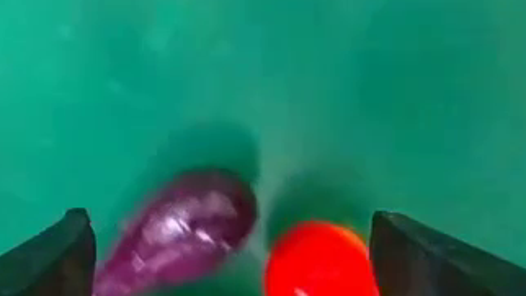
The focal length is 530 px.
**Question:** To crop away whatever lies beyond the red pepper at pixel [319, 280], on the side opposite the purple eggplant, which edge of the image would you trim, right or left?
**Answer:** right

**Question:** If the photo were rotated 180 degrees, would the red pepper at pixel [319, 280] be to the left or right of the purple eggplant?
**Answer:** left

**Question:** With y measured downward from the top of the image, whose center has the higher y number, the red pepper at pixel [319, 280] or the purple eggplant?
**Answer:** the red pepper

